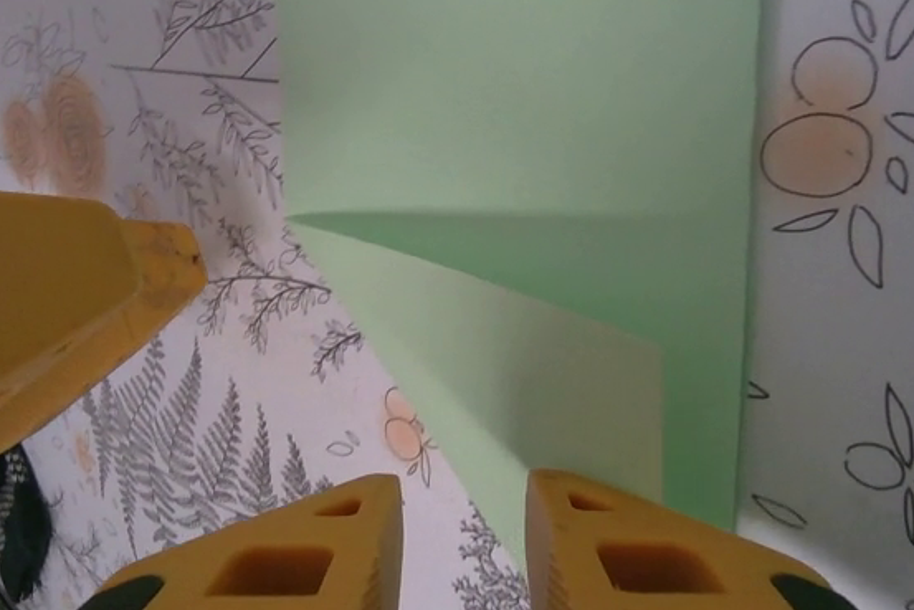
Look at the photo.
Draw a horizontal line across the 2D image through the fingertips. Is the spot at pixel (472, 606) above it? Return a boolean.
false
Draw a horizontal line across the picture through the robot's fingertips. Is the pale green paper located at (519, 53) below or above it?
above
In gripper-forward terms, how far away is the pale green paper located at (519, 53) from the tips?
4.2 centimetres
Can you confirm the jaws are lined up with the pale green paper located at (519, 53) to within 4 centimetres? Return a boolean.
false
